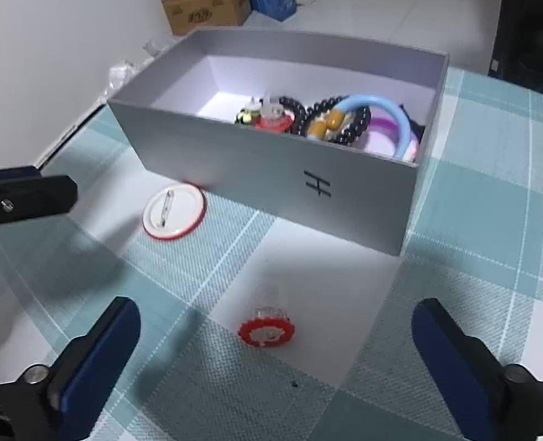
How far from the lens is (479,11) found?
1142 mm

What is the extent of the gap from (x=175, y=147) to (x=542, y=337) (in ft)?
0.709

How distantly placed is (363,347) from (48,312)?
18.3 centimetres

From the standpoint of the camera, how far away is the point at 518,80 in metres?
0.339

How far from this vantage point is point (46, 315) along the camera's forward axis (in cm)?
17.5

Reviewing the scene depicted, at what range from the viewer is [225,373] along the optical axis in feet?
0.469

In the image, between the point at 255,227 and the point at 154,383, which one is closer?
the point at 154,383

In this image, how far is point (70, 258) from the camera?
198mm

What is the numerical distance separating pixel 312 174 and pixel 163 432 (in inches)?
5.31

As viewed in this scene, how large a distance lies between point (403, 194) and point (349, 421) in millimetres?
95

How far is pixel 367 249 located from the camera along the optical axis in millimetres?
167

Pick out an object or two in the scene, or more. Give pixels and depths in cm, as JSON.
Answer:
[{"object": "checked cloth", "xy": [518, 239], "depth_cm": 14.8}, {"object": "grey box", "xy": [297, 173], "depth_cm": 14.7}]

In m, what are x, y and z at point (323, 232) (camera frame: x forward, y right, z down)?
(0.177, 0.027, 0.006)

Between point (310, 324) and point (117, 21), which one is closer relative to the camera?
point (310, 324)

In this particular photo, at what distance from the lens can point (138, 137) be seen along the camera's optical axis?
19.9cm

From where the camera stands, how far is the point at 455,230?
0.529 feet

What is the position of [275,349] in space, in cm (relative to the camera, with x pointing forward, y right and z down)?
(14.6, 0.2, 5.8)

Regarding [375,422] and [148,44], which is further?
[148,44]
